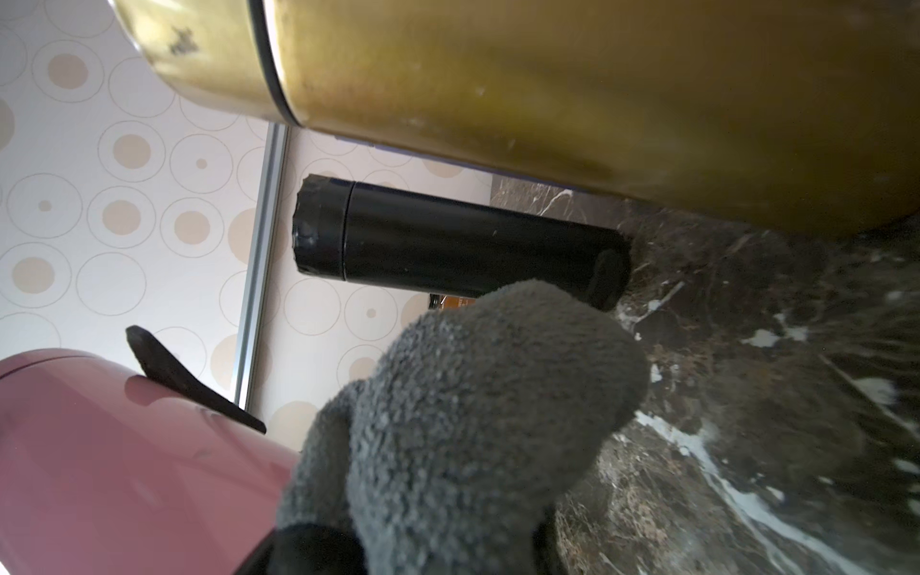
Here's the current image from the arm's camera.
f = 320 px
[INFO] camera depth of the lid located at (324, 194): 19 cm
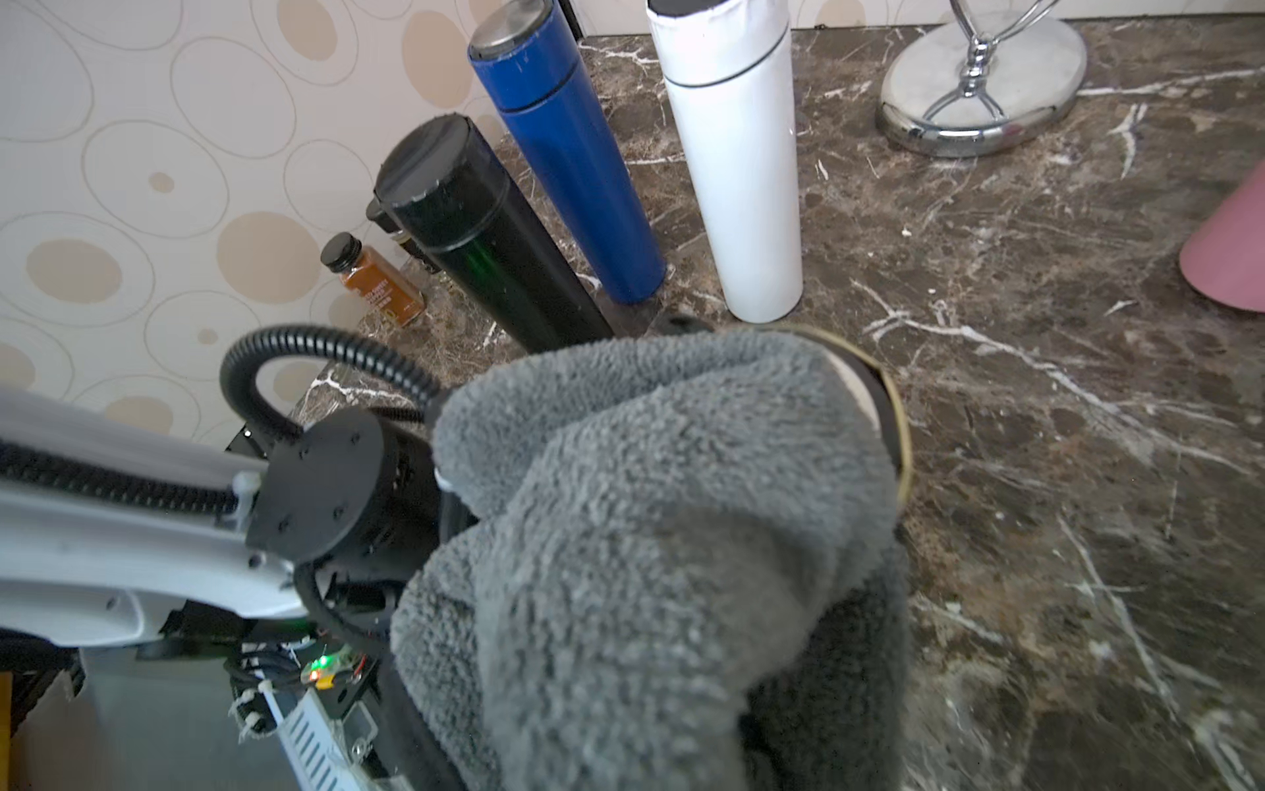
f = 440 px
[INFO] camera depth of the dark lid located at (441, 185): 21 cm
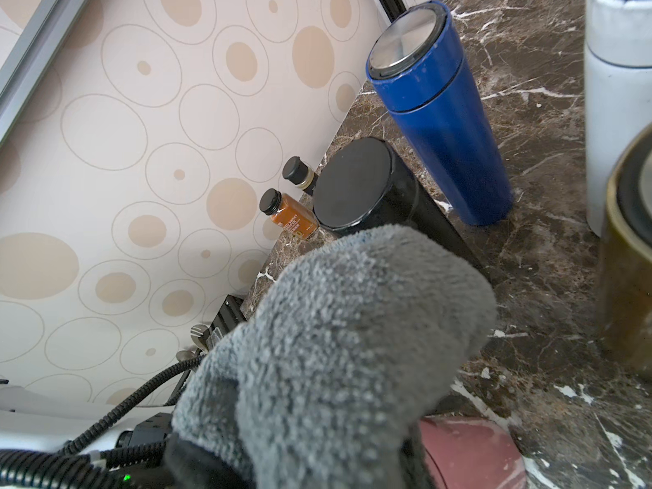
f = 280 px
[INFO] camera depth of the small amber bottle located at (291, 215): 48 cm
